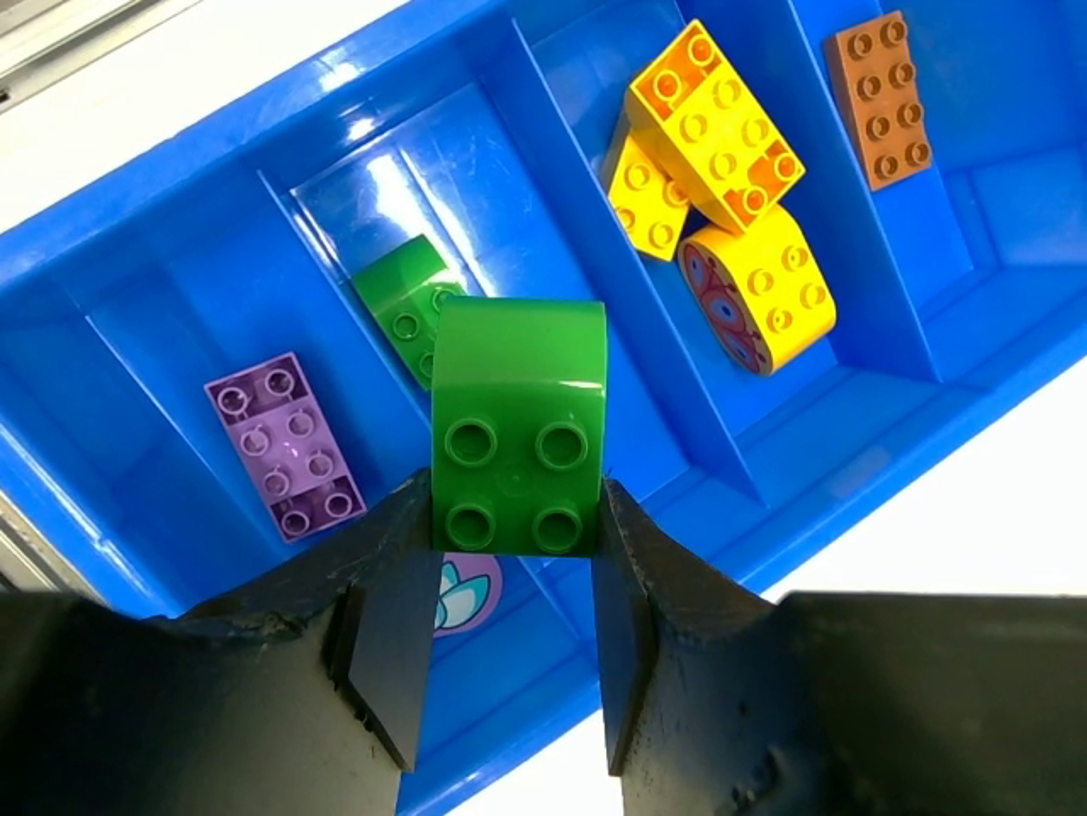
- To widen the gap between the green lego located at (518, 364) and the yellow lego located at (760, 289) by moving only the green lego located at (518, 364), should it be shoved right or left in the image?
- Left.
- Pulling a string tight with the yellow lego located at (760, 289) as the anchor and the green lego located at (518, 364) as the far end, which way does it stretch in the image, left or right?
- Left.
